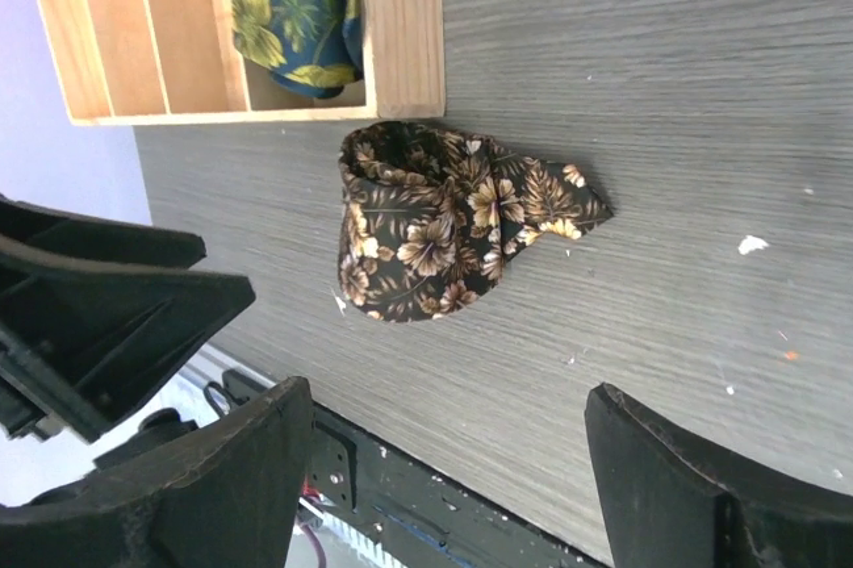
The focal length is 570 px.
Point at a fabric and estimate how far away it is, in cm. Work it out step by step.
Pixel: (452, 203)
Endpoints: (344, 221), (596, 224)
Size in pixels = sqrt((596 - 344)^2 + (224 - 221)^2) = 252 px
Real size ≈ 11.4 cm
Distance = focal length * real size / size in pixels = 570 * 11.4 / 252 = 25.8 cm
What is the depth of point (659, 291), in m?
0.250
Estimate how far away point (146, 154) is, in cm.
56.2
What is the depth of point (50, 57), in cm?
54.5
